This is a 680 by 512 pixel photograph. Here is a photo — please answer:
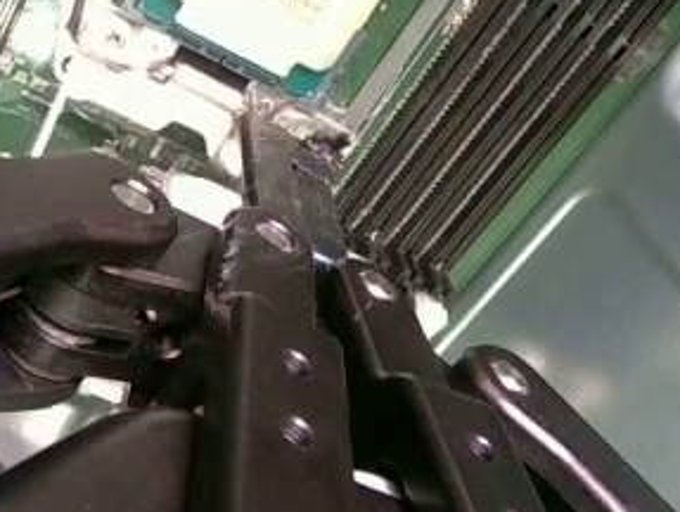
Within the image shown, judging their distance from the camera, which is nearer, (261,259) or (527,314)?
(261,259)

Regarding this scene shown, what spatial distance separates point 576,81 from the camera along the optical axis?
0.227 m

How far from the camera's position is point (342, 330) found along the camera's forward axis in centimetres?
12.1

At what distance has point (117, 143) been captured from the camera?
0.220 meters

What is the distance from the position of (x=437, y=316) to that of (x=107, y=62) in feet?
0.337

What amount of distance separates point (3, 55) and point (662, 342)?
0.153m

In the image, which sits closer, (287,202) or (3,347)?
(3,347)

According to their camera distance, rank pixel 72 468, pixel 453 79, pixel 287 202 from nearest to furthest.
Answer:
pixel 72 468
pixel 287 202
pixel 453 79

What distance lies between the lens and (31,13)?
0.198 meters

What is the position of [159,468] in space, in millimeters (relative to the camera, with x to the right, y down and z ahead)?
(-15, 18, 80)

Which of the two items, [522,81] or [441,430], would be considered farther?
[522,81]

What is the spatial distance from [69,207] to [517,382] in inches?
2.43

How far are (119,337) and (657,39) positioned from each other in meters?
0.163

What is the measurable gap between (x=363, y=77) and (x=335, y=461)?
0.487ft

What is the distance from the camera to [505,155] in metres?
0.235

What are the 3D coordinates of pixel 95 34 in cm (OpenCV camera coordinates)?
(-5.3, -4.8, 19.8)

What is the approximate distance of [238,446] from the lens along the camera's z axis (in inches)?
3.03

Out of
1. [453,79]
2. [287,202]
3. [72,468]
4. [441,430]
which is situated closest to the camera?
[72,468]

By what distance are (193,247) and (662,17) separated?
146 mm

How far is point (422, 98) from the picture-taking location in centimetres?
22.4

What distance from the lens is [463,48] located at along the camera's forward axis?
218mm

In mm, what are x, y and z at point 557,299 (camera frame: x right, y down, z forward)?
(50, 10, 231)

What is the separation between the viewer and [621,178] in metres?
0.228
